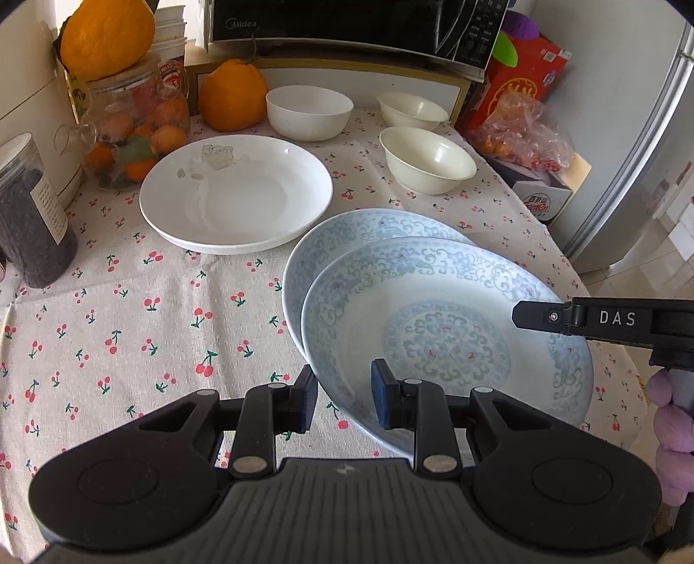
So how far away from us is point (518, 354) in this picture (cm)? Roughly 18.7cm.
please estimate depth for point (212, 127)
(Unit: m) Roughly 0.359m.
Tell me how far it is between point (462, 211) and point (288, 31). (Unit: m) Roughly 0.328m.
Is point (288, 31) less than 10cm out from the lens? No.
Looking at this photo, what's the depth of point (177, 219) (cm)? Roughly 25.6cm.
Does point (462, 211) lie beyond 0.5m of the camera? No.
